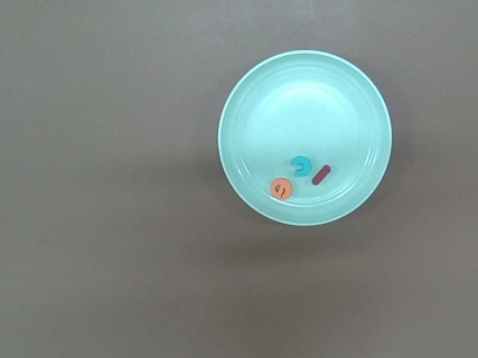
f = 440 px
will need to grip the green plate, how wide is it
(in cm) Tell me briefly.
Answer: 19.7 cm, roughly.
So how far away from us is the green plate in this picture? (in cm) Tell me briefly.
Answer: I'd say 49.9 cm.
